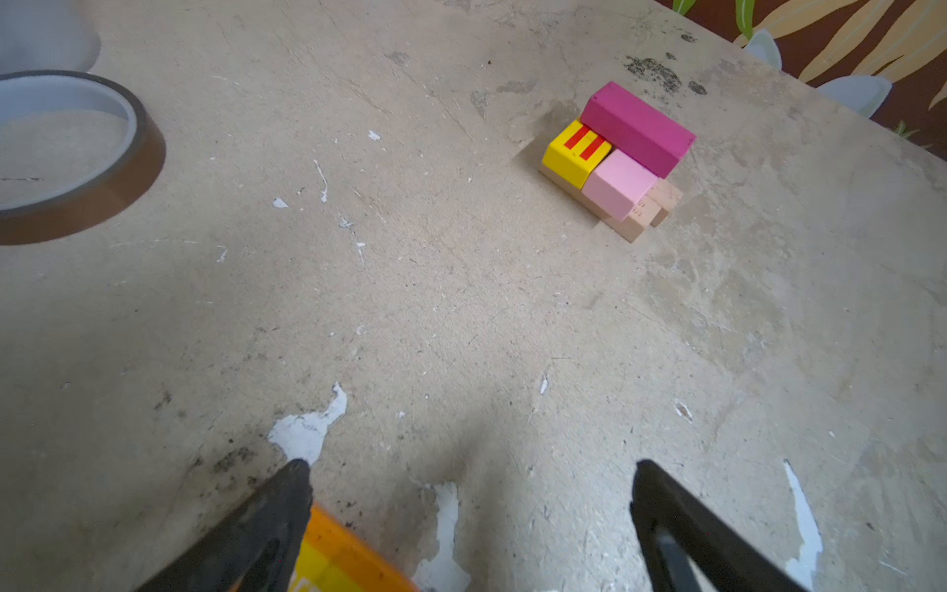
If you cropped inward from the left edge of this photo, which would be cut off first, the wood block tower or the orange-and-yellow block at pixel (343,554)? the orange-and-yellow block
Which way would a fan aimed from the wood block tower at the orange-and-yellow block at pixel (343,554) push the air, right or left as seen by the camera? left
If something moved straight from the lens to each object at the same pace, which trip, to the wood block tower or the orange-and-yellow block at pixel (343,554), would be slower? the wood block tower
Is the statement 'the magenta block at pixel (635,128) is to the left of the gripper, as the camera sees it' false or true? false
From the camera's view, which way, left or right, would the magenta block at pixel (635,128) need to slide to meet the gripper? left
